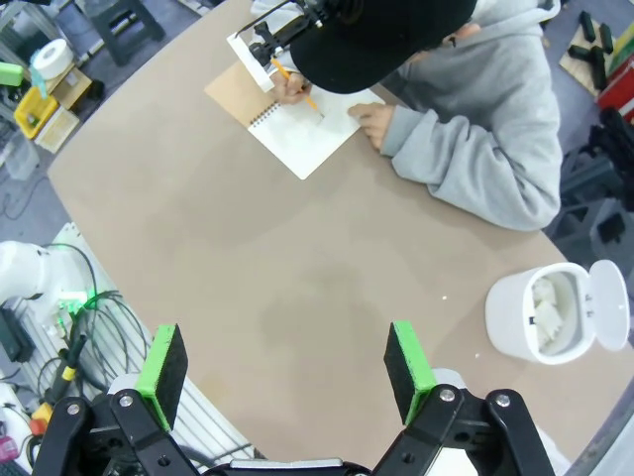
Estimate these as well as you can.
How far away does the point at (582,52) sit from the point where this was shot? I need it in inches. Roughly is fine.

I'd estimate 59 in.

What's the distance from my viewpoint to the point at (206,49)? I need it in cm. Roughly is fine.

Its depth is about 65 cm.

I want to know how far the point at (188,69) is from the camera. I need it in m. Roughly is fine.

Estimated at 0.64 m.

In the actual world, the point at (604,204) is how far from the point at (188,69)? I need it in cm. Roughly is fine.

Just about 139 cm.

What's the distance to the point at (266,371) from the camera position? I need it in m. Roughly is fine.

0.54 m from the camera.

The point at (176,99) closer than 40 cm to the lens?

no

